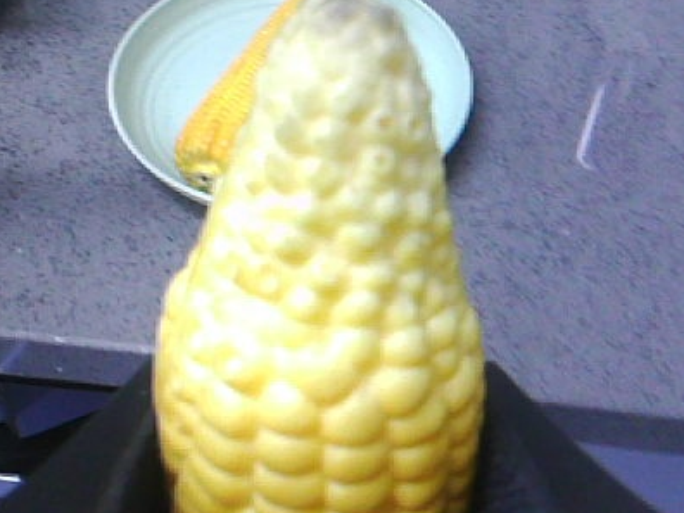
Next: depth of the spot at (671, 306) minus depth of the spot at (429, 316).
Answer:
12.5 in
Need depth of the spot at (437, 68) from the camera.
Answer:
18.8 in
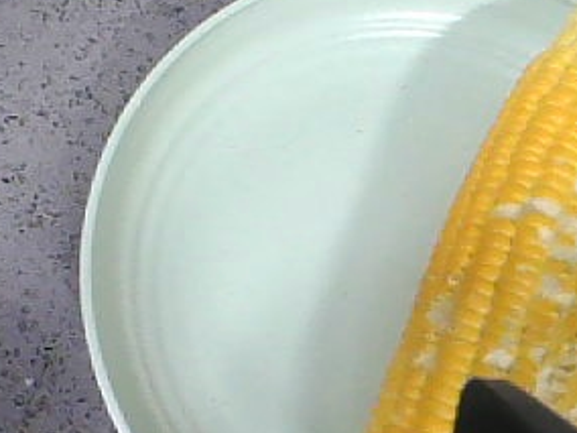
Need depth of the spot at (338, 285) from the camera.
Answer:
11.6 in
